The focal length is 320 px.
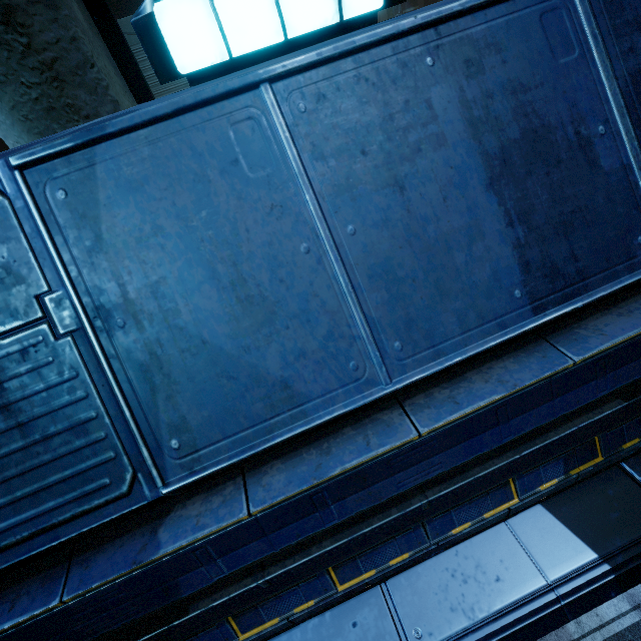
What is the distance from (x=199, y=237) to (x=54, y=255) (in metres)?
0.35

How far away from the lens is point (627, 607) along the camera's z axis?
924 centimetres

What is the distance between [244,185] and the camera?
2.76ft

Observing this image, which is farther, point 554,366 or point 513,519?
point 513,519

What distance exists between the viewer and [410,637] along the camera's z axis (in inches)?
60.5

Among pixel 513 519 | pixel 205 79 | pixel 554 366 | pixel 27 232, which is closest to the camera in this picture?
pixel 27 232

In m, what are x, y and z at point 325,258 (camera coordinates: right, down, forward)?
(0.01, -0.17, 0.86)

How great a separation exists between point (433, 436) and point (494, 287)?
0.53 m

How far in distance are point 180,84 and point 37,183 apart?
10553 millimetres

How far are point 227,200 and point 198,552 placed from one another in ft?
3.53

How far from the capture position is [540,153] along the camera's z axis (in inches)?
36.1

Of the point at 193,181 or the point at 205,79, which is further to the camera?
the point at 205,79

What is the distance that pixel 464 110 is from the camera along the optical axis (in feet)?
2.93

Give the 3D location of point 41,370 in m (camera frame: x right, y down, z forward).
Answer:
(-0.70, 0.12, 0.80)

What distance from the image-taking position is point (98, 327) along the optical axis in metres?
0.81

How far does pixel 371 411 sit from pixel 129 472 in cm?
67

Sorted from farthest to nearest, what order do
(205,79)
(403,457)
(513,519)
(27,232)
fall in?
(513,519)
(205,79)
(403,457)
(27,232)

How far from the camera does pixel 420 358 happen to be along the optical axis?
35.2 inches

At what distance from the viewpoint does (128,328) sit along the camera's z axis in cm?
82

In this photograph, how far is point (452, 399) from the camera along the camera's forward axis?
0.93m

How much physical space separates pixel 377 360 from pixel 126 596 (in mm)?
1091

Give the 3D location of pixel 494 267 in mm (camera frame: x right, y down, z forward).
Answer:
(494, -149, 911)

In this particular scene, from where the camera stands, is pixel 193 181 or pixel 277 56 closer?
pixel 193 181
